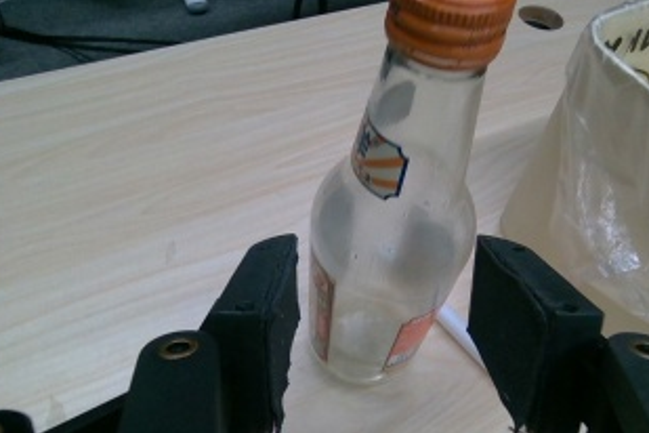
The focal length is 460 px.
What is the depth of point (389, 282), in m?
0.167
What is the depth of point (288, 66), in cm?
41.2
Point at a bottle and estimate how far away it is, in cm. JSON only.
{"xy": [393, 213], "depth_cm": 15.3}
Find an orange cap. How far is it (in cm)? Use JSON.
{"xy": [446, 30], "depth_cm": 10.7}
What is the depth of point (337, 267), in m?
0.170
